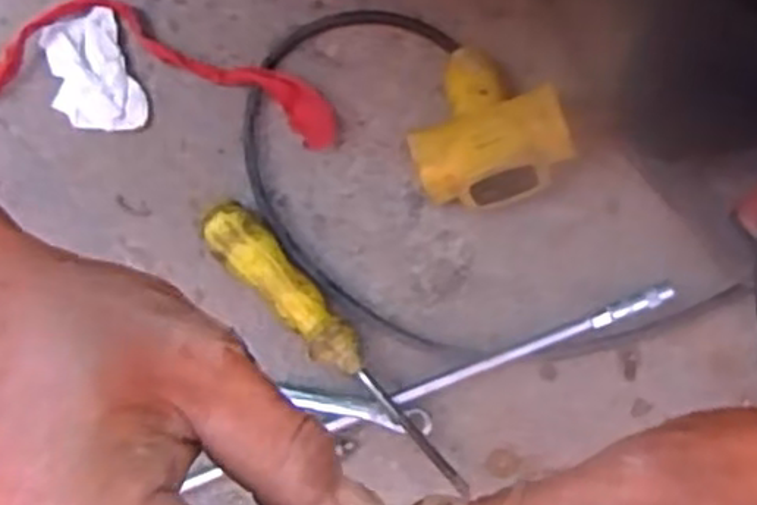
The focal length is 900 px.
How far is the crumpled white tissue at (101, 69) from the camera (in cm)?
52.1
